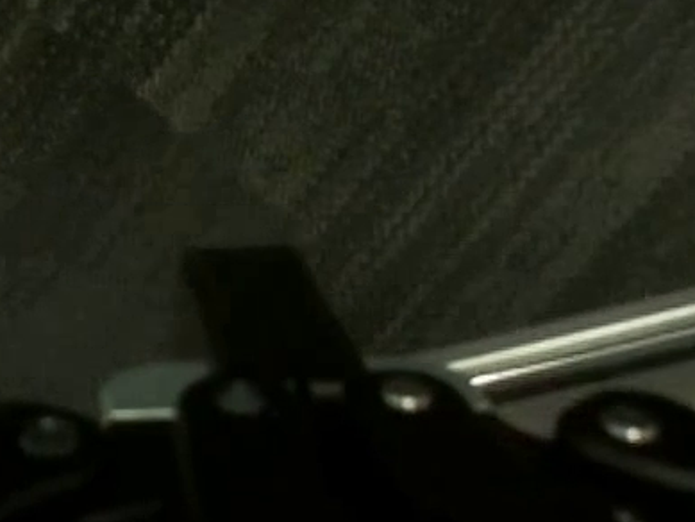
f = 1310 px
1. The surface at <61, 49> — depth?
99.9 cm
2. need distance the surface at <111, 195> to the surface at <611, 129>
38.2 cm
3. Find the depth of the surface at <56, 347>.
102.0 cm
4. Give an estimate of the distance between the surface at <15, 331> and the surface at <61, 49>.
22.5 cm
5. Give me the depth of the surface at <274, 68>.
102.4 cm
